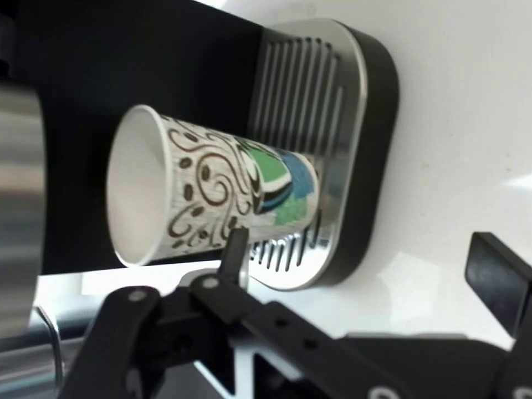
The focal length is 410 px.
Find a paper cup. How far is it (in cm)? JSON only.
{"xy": [223, 185], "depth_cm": 21.2}
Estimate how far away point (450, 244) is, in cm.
24.2
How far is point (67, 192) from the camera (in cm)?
26.1
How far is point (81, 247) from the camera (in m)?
0.277
